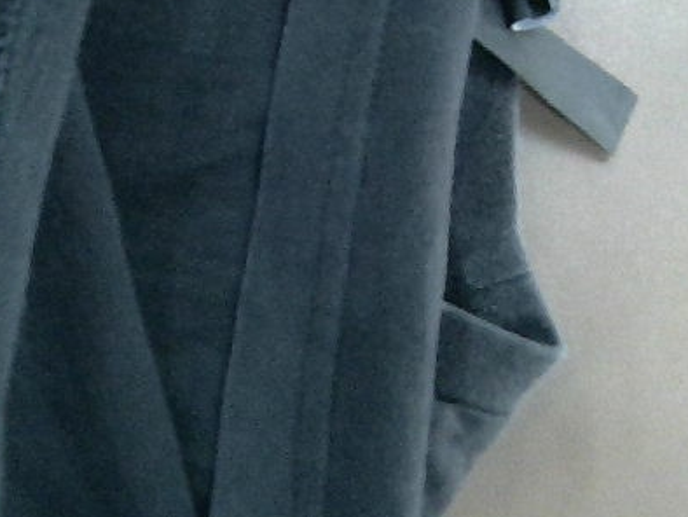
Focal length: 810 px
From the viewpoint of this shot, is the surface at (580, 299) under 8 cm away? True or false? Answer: false
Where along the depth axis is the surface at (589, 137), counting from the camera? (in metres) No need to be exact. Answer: Around 0.17 m.
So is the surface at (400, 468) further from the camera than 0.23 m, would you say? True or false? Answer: false
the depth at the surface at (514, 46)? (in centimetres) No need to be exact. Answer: The depth is 17 cm.
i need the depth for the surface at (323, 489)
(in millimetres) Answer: Around 148 mm.
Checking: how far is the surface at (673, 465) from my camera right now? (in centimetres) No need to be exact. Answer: Close to 17 cm.
